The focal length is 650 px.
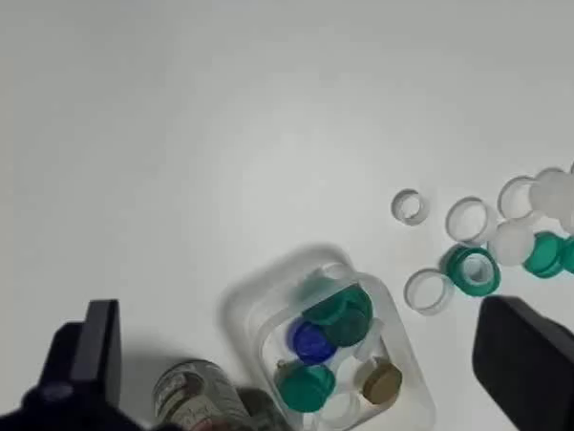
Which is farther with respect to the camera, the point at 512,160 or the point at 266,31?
the point at 512,160

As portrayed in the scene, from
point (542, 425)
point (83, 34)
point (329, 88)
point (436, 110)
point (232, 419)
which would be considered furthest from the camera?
point (436, 110)

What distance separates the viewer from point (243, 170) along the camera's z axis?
20.26 inches

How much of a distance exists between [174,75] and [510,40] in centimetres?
27.2

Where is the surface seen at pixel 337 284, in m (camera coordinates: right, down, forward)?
(0.039, 0.057, 0.547)

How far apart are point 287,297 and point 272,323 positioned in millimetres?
26

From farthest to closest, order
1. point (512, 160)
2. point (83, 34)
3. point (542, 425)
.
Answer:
point (512, 160) → point (83, 34) → point (542, 425)

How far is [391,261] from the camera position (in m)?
0.588

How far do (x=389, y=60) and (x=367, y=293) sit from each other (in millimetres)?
193

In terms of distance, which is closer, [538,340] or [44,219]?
[538,340]

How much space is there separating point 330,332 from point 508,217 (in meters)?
0.190

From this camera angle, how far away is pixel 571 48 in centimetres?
58.6

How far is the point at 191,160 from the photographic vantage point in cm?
49.7

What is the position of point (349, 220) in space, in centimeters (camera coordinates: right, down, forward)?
(4.9, 0.4, 56.1)

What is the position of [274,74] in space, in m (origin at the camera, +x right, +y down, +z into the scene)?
(-0.011, -0.106, 0.501)

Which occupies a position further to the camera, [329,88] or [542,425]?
[329,88]

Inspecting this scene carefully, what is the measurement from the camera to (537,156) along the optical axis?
60.7 centimetres

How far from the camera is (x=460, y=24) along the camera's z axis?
54.4 centimetres

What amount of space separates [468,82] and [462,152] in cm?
5.7

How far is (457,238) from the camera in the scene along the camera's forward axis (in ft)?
1.983

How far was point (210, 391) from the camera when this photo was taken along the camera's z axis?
1.654 feet

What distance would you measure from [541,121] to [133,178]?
0.346 m

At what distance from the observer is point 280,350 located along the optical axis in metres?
0.576
